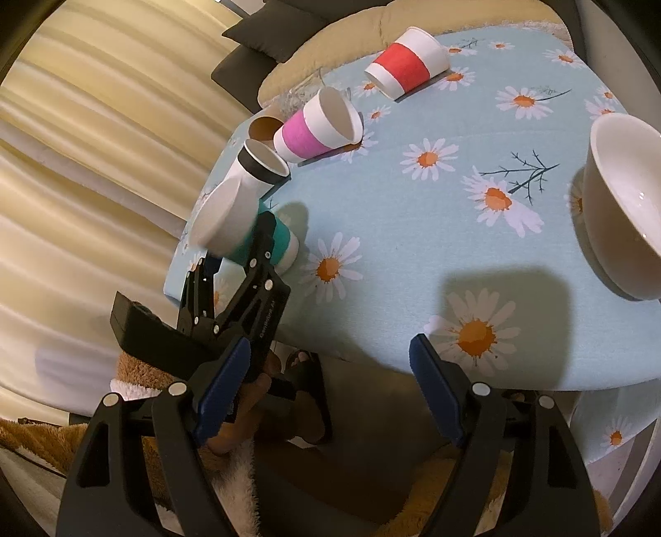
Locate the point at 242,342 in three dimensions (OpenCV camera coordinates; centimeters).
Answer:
(-3.6, 2.9, 10.0)

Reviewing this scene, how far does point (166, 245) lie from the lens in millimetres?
844

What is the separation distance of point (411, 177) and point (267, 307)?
16.0 centimetres

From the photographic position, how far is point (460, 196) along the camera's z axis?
6.58 inches

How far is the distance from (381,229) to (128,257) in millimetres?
955

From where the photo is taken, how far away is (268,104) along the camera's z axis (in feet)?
2.663

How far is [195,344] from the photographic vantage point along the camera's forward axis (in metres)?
0.153

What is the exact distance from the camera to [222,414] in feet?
0.240

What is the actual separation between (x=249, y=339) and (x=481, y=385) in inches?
5.66

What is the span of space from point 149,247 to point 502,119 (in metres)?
1.054

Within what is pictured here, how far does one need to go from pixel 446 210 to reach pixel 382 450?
0.564 m

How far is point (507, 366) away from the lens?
0.370ft

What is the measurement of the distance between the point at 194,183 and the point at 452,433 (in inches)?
46.01

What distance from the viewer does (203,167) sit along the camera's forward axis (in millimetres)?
960

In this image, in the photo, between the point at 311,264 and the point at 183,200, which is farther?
the point at 183,200

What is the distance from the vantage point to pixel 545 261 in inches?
4.54

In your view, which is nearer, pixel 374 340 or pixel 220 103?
pixel 374 340

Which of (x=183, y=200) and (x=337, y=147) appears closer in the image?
(x=337, y=147)

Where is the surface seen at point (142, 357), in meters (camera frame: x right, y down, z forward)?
(-0.111, 0.050, 0.117)

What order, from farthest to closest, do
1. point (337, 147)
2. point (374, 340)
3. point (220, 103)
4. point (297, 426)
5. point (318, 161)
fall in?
point (220, 103), point (297, 426), point (318, 161), point (337, 147), point (374, 340)

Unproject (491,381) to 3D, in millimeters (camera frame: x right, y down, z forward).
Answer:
(98, 64, 118)

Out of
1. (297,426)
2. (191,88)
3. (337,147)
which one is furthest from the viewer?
(191,88)

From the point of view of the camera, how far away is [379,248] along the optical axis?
0.197 meters
